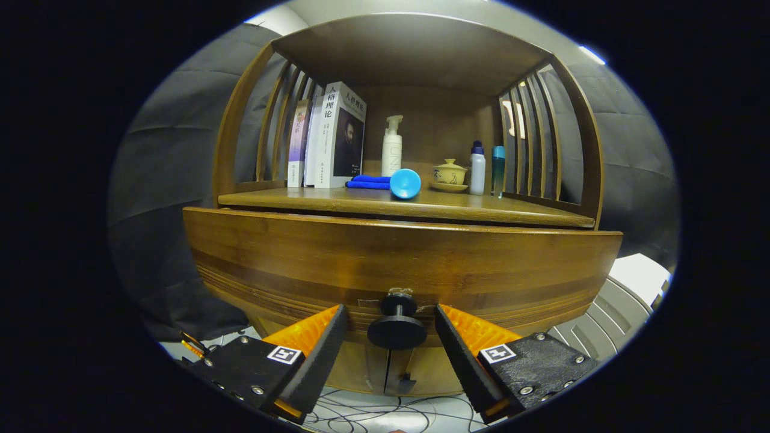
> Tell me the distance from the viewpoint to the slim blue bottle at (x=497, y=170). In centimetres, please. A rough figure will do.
41cm.
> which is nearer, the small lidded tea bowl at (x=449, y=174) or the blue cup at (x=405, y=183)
The blue cup.
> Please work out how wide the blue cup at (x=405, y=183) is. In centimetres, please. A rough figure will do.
3cm.
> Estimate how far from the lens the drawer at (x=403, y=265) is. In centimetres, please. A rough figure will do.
13cm.
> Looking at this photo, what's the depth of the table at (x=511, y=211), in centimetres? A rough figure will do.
18cm.
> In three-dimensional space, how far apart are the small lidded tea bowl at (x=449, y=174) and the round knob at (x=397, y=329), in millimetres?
359mm.
